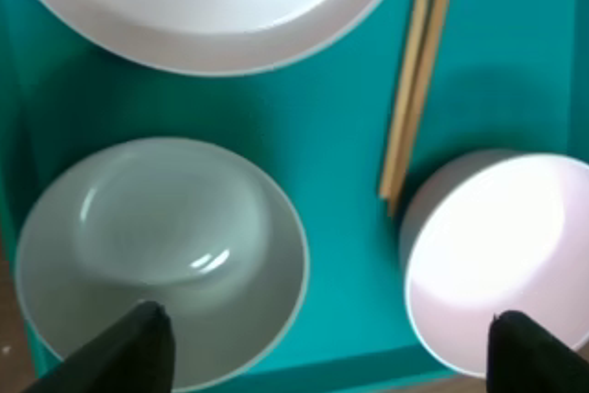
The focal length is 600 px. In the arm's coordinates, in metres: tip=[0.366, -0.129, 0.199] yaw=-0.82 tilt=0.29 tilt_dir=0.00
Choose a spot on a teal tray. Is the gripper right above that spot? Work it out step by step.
Teal tray: at (522, 92)
Going straight down, the gripper lands at: (247, 93)
Offset right in the picture ~ 0.144 m
Offset up in the picture ~ -0.004 m
Picture right, in the arm's axes = (cos(yaw), sin(yaw)) = (cos(-0.82), sin(-0.82)) = (0.682, -0.731)
Picture up, in the arm's axes = (-sin(yaw), cos(yaw)) = (0.731, 0.682)
Move = offset right * picture right + offset up * picture up = 0.144 * (0.682, -0.731) + (-0.004) * (0.731, 0.682) = (0.095, -0.108) m
New position = tip + move = (0.366, -0.129) + (0.095, -0.108) = (0.461, -0.237) m
Length of the move = sqrt(0.095**2 + (-0.108)**2) = 0.144 m
Lined up (within 0.02 m)? 0.144 >= 0.02, so no
